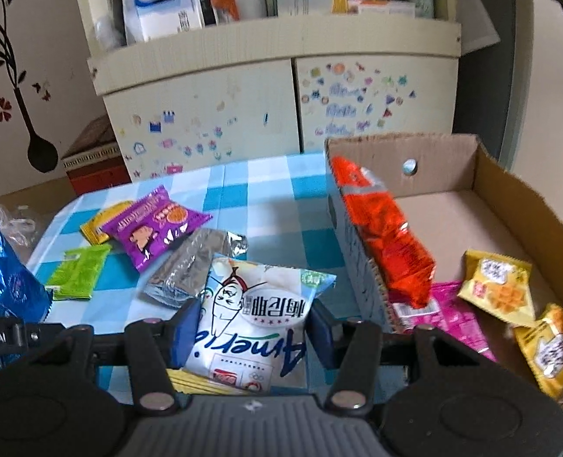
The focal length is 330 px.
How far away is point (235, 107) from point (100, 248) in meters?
0.249

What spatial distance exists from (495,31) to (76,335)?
60.1cm

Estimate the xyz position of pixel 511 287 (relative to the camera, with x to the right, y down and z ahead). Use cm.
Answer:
(18.3, 4.6, 20.7)

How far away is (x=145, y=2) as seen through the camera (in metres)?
0.324

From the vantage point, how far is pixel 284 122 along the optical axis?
0.433m

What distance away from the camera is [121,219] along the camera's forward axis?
33.6 centimetres

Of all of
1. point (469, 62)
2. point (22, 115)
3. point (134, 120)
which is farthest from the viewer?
point (22, 115)

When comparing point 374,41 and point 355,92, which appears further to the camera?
point 355,92

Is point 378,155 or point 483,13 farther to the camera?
point 483,13

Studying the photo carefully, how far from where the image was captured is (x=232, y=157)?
1.495 ft

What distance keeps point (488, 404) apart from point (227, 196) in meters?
0.370

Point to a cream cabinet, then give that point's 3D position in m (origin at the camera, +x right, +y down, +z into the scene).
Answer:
(212, 110), at (-0.090, -0.159, 0.409)

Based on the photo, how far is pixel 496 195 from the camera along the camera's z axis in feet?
0.984

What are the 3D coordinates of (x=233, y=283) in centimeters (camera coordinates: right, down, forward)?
(-2.1, 2.4, 13.9)

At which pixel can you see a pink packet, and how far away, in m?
(452,310), 0.206 m

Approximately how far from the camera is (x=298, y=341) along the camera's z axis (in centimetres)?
11.9

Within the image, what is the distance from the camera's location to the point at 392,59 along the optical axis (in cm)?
39.0

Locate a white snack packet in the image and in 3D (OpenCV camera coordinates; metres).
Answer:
(256, 320), at (-0.010, 0.037, 0.126)

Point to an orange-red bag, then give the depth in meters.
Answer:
[382, 236], 0.184 meters

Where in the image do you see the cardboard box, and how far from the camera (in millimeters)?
(519,197), 263 millimeters

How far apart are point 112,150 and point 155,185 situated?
0.247 meters

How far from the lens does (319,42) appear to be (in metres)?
0.369
